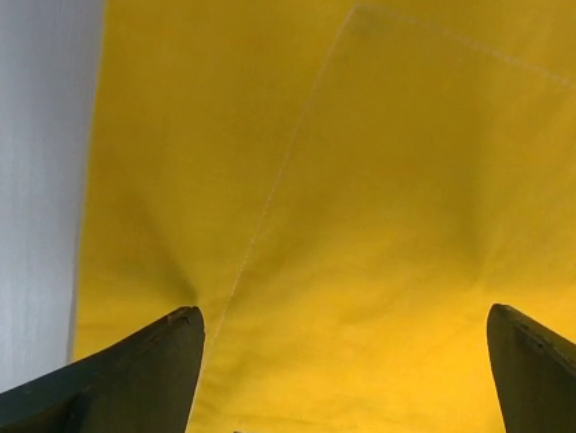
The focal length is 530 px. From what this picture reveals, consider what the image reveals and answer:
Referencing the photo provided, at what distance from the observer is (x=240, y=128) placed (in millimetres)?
124

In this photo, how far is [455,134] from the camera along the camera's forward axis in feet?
0.400

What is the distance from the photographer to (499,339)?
0.129 m

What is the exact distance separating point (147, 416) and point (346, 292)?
2.66 inches

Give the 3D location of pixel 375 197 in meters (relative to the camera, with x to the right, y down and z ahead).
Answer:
(0.022, -0.005, 0.134)

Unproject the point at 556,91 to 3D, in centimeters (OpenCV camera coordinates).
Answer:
(6.0, -2.8, 11.4)

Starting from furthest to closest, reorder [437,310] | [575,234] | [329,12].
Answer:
[437,310] > [575,234] > [329,12]

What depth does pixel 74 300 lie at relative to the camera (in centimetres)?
16.0

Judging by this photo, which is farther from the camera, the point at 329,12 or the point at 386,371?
the point at 386,371

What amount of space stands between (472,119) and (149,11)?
0.073m

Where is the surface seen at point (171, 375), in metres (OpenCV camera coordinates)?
(-0.027, 0.037, 0.124)

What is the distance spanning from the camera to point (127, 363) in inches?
4.03

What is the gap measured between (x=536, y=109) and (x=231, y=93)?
0.069 m

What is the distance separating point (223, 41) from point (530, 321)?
0.093m

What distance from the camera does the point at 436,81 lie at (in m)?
0.115

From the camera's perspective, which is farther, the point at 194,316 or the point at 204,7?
the point at 194,316

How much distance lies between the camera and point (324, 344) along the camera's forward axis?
0.556 feet

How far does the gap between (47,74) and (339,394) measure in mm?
136

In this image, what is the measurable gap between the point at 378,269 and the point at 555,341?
0.181ft

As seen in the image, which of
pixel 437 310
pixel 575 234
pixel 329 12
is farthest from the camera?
pixel 437 310

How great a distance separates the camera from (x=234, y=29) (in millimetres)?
110

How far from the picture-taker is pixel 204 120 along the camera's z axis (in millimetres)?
123

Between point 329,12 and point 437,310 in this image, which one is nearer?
point 329,12
